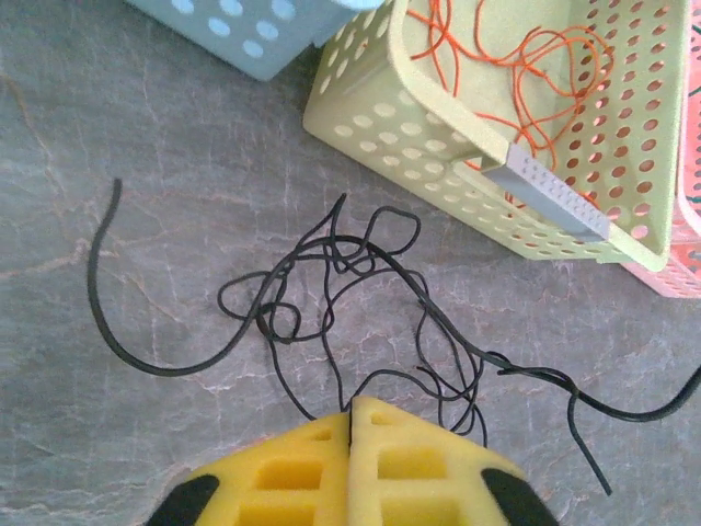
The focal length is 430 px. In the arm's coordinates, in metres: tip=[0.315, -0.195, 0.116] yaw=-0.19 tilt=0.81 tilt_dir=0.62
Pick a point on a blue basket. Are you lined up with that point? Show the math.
Blue basket: pixel (256, 35)
Spot straight below the gripper: (206, 370)
Gap right in the picture ~ 0.004 m
Gap up in the picture ~ 0.130 m
Picture right, in the arm's axes = (cos(yaw), sin(yaw)) = (cos(-0.19), sin(-0.19)) = (0.982, -0.189)
Picture up, in the arm's axes = (-sin(yaw), cos(yaw)) = (0.189, 0.982)
Move = gap right * picture right + gap up * picture up = 0.004 * (0.982, -0.189) + 0.130 * (0.189, 0.982) = (0.028, 0.127) m
Goal = tip + move = (0.315, -0.195) + (0.028, 0.127) = (0.343, -0.068) m
Length of the move = sqrt(0.028**2 + 0.127**2) = 0.130 m
Lined up (within 0.02 m)? 0.130 >= 0.02, so no
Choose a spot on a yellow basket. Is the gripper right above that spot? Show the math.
Yellow basket: pixel (380, 106)
Spot straight below the gripper: (206, 370)
Gap right in the picture ~ 0.049 m
Gap up in the picture ~ 0.104 m
Picture right, in the arm's axes = (cos(yaw), sin(yaw)) = (cos(-0.19), sin(-0.19)) = (0.982, -0.189)
Picture up, in the arm's axes = (-sin(yaw), cos(yaw)) = (0.189, 0.982)
Move = gap right * picture right + gap up * picture up = 0.049 * (0.982, -0.189) + 0.104 * (0.189, 0.982) = (0.068, 0.093) m
Goal = tip + move = (0.315, -0.195) + (0.068, 0.093) = (0.383, -0.102) m
Length of the move = sqrt(0.068**2 + 0.093**2) = 0.115 m
Lined up (within 0.02 m)? 0.115 >= 0.02, so no
